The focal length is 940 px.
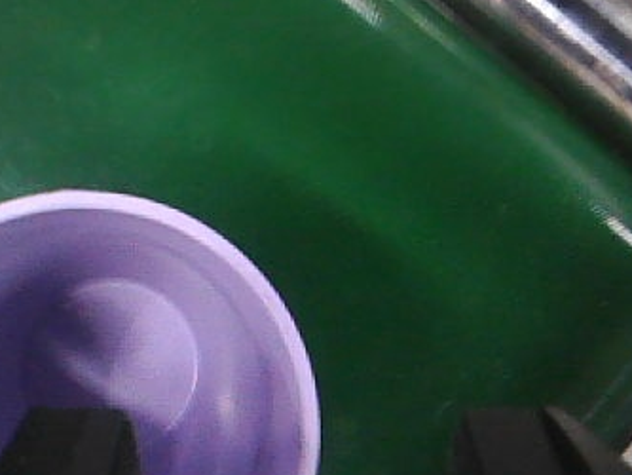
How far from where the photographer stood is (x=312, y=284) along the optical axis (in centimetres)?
25.8

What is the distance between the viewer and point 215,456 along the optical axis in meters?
0.23

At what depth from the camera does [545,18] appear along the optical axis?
0.907 ft

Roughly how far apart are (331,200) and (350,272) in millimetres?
21

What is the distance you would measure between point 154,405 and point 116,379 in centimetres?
1.2

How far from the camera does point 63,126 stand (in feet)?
0.82

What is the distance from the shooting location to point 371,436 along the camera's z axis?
0.26 metres

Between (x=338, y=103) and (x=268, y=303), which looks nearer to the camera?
(x=268, y=303)

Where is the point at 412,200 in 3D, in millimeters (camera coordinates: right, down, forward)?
(27, -11, 265)

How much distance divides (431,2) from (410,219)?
0.07 m

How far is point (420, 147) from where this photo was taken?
0.27m

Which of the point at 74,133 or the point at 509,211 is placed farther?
the point at 509,211

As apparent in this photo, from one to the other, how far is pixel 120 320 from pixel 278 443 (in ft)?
0.28

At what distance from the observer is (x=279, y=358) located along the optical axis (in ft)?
0.53

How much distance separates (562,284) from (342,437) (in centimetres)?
7.7

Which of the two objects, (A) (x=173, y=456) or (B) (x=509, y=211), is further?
(B) (x=509, y=211)

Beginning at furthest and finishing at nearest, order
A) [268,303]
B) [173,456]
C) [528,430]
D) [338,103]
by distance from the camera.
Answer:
[338,103] > [173,456] > [268,303] > [528,430]

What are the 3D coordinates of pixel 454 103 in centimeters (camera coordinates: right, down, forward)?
(4.0, -3.9, 27.0)

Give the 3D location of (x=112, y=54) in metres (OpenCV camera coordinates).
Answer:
(-0.055, -0.050, 0.252)

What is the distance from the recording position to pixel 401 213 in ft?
0.87

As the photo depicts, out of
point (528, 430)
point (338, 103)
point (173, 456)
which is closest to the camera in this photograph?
point (528, 430)

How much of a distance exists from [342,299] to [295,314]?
0.046ft

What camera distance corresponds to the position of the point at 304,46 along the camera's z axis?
261 millimetres
